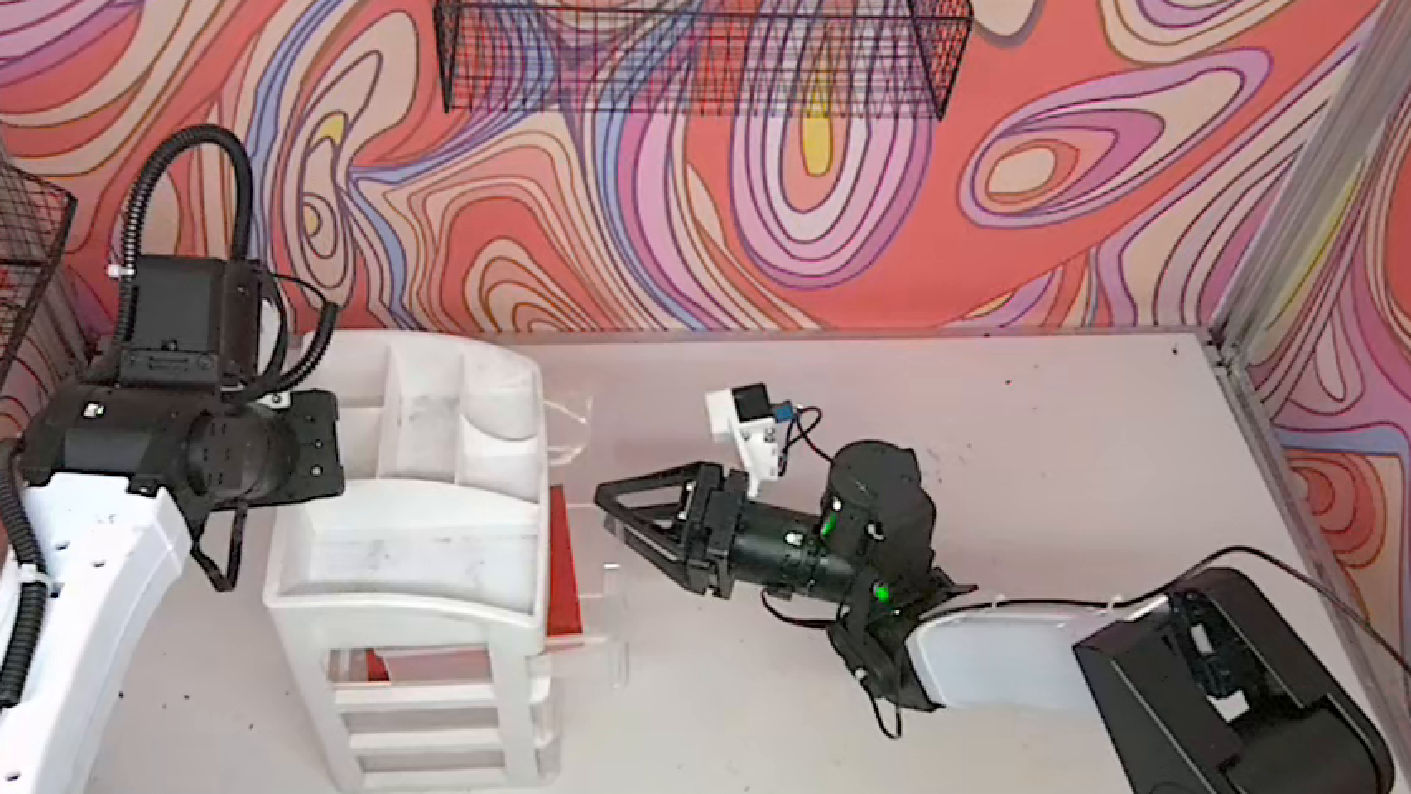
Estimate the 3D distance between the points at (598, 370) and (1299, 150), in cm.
68.3
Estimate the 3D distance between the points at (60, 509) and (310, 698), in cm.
33.4
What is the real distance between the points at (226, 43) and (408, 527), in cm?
47.3
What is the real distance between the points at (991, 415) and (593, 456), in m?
0.445
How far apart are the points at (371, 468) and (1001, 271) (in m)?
0.717
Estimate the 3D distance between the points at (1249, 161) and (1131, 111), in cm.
13.8
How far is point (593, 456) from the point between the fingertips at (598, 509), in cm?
9.2
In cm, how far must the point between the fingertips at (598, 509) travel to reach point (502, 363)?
12.9
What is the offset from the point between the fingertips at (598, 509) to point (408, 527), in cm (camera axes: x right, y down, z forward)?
-13.1, 1.1, -3.2
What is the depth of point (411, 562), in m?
0.820
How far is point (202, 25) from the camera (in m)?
1.010
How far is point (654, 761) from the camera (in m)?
0.933
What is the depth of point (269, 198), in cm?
114.2
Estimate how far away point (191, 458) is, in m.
0.554
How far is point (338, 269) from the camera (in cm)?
119.9
